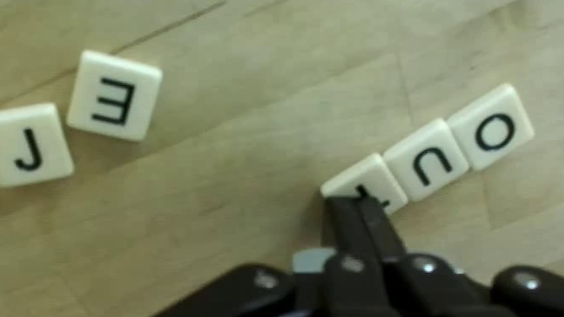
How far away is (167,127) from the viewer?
15.2 centimetres

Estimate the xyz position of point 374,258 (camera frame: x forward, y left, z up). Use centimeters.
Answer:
(13.6, -2.0, -2.2)

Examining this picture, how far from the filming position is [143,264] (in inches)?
6.77

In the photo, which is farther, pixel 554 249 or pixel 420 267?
pixel 554 249

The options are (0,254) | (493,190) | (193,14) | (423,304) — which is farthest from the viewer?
(493,190)

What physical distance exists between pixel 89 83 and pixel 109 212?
39mm

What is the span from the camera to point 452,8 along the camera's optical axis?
15.3 cm

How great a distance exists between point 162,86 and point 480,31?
7.9 centimetres

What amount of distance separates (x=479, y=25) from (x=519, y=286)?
0.221 feet

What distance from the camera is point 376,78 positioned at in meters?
0.158

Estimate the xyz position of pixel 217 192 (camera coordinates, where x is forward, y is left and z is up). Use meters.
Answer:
(0.165, 0.017, -0.009)

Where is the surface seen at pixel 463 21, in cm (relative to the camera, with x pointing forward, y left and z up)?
(15.5, -4.4, 3.3)

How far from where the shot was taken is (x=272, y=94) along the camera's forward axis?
15.4 centimetres

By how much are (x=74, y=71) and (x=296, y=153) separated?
0.197 ft

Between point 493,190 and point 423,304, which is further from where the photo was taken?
point 493,190

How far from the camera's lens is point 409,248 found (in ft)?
0.624

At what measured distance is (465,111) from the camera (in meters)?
0.168

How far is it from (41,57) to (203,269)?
75mm

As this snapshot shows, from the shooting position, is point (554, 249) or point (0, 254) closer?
point (0, 254)

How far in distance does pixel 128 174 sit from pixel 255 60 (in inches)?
1.73

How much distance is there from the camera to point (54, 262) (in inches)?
6.51

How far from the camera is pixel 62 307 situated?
0.570 feet

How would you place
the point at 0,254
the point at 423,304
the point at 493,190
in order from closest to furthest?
1. the point at 423,304
2. the point at 0,254
3. the point at 493,190
